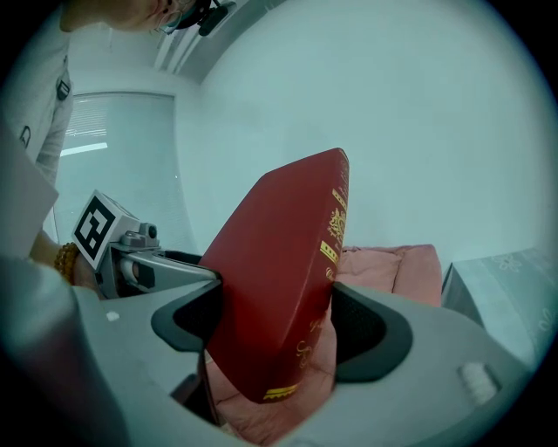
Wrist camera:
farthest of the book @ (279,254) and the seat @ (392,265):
the seat
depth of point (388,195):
17 inches
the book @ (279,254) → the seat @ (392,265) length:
20 inches
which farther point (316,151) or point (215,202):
point (215,202)
